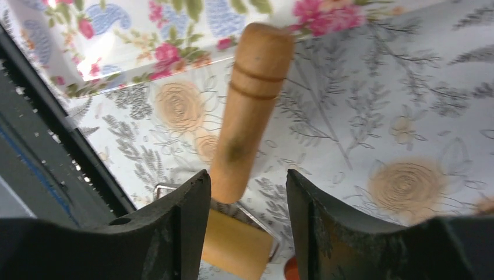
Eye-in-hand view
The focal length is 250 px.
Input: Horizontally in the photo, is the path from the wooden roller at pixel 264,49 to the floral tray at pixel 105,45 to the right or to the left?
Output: Left
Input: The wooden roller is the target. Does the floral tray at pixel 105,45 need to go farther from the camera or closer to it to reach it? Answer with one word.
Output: Closer
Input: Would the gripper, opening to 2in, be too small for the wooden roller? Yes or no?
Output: No
